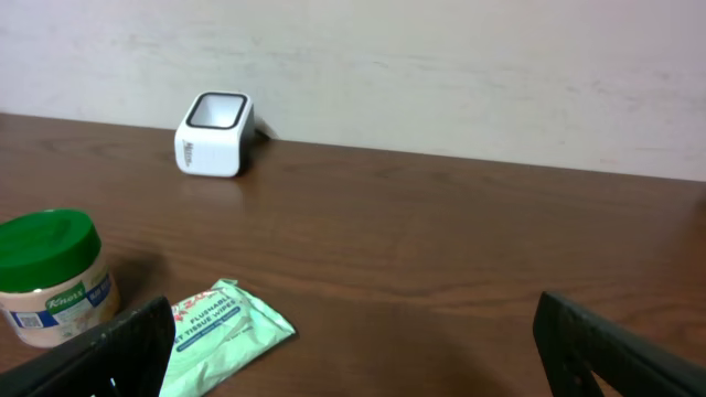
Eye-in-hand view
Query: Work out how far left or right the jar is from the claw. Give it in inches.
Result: left 7.6
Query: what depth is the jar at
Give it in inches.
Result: 9.2
